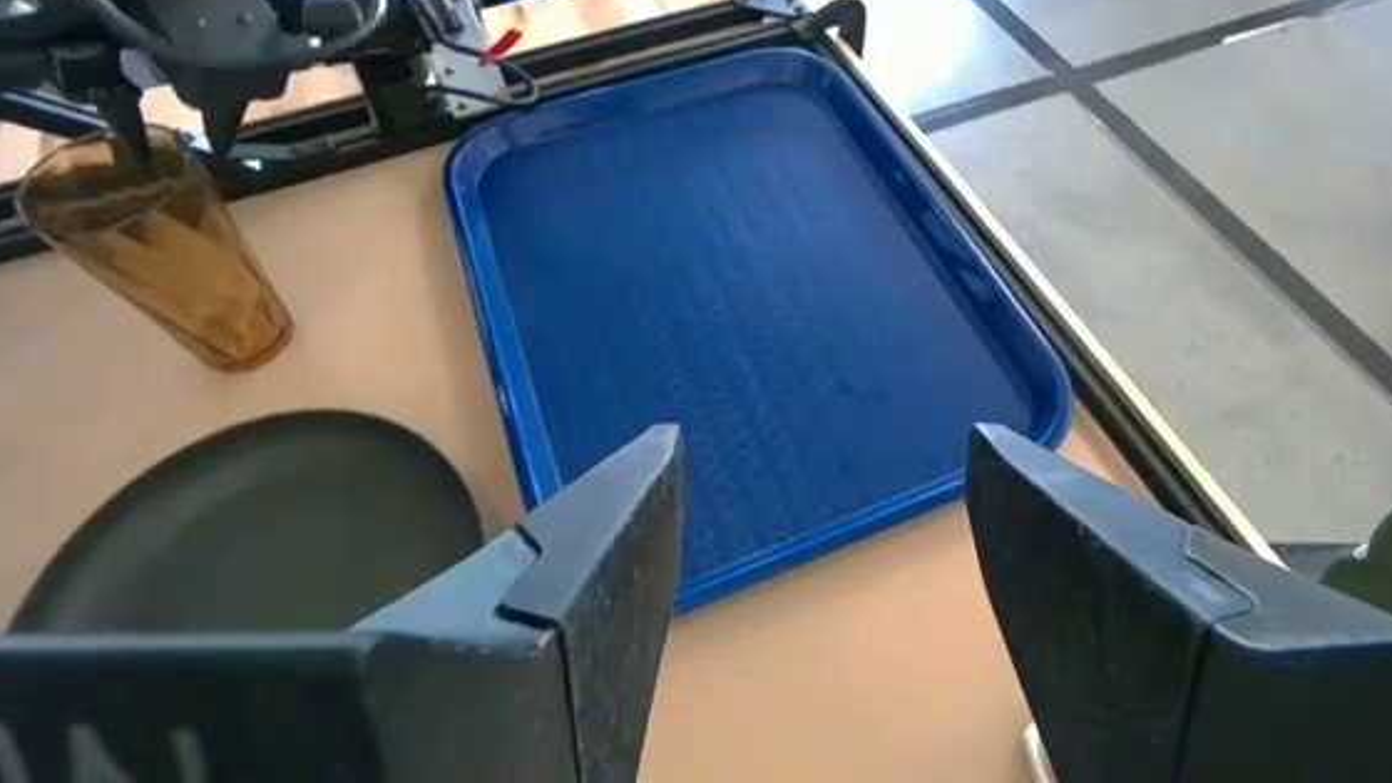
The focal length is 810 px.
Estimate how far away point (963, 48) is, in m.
2.286
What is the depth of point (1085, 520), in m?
0.078
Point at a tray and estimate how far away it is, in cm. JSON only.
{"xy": [737, 287], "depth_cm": 61.2}
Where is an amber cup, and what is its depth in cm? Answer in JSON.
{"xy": [130, 215], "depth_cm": 49.0}
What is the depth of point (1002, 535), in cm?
9.5
